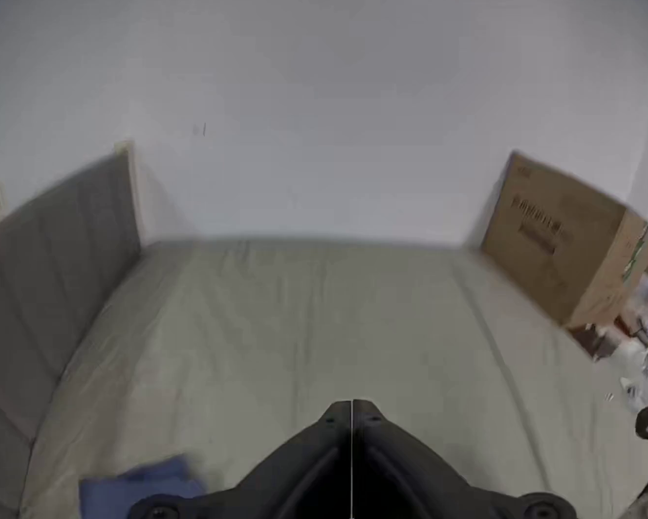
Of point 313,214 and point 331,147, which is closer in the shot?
point 331,147

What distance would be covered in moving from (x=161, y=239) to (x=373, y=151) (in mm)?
900

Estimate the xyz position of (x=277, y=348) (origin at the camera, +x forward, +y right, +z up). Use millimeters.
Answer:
(605, -107, -199)

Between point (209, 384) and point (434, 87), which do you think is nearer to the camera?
point (209, 384)

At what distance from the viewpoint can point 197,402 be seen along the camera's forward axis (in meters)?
0.456

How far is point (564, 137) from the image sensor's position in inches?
38.50

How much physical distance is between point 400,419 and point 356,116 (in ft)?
3.063

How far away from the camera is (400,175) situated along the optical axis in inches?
40.89

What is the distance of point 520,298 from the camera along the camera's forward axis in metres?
0.895

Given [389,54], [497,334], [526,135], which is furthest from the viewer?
[526,135]

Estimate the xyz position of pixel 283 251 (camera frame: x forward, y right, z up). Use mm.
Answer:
(1019, -148, 32)

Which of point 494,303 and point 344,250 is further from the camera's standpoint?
point 344,250

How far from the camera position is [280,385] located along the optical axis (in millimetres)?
518

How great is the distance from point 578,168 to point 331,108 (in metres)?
1.402

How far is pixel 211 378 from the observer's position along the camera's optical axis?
1.676ft

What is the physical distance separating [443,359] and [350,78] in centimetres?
92.4

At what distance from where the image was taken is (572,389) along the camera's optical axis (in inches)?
19.61

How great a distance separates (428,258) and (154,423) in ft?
3.491

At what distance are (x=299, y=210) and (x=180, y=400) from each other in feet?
2.570

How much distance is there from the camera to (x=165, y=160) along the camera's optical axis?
885 millimetres

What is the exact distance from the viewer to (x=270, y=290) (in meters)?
0.795

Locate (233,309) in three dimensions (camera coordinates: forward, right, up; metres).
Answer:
(0.706, -0.242, -0.129)

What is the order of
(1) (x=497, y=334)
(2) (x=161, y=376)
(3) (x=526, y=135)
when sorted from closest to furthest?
1. (2) (x=161, y=376)
2. (1) (x=497, y=334)
3. (3) (x=526, y=135)
